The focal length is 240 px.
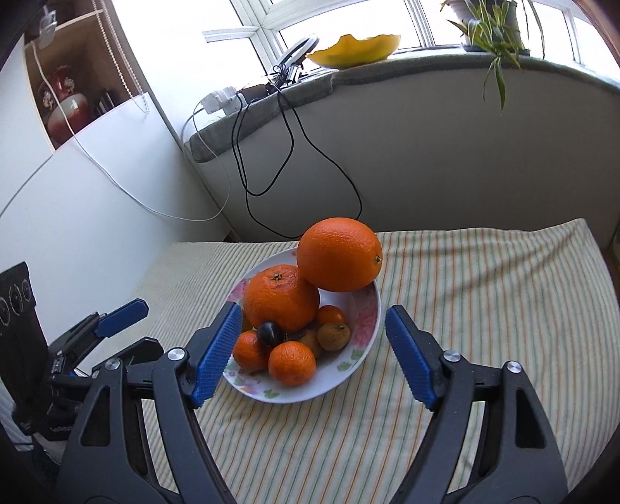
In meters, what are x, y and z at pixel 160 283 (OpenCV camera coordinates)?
(-0.315, 0.081, 0.423)

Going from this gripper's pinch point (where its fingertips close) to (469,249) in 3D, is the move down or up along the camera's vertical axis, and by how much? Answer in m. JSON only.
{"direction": "up", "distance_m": 0.032}

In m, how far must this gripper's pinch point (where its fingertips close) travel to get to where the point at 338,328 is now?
0.069

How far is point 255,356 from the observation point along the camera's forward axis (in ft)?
0.603

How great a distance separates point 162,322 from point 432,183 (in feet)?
1.805

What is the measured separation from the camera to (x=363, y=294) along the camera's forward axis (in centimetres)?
21.3

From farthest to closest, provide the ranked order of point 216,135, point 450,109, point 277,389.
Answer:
point 216,135, point 450,109, point 277,389

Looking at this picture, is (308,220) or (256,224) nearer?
(308,220)

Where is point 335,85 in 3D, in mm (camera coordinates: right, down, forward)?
(41, -268, 335)

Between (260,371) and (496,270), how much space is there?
0.250m

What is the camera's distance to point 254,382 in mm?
183

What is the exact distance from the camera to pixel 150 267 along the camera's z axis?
0.494 m

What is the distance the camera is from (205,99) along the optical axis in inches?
18.80

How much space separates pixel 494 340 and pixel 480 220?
358 millimetres

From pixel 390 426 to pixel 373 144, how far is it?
0.417 m

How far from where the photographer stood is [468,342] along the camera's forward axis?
159 millimetres

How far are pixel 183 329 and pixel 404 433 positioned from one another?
12.38 inches

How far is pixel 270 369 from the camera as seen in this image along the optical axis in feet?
0.541

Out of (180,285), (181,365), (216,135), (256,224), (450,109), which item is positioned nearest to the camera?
(181,365)

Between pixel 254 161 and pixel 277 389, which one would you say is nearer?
pixel 277 389

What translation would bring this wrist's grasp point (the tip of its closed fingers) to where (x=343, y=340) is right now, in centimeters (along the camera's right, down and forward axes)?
(2.5, 4.1, 5.4)

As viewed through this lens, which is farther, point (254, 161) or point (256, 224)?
point (256, 224)

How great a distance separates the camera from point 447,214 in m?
0.438

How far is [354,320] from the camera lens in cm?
20.5

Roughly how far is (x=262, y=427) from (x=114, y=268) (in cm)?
48.6

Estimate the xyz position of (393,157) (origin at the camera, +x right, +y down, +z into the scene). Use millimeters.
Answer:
(151, -161, 401)

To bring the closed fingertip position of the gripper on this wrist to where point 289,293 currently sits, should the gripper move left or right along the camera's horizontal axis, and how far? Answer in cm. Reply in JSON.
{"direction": "left", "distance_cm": 2.0}
